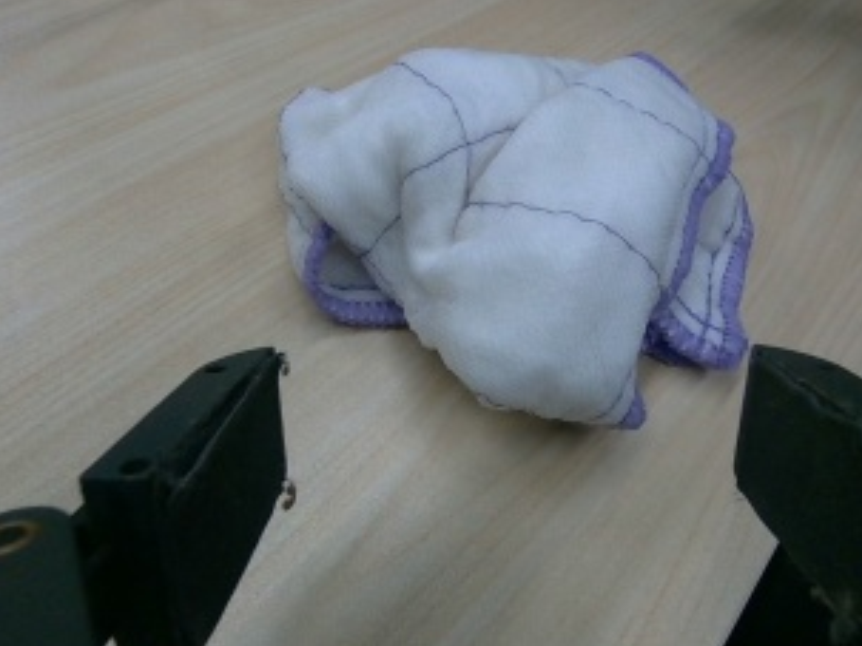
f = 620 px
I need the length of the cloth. 13.3 centimeters.
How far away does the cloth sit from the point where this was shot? 13.2 centimeters.
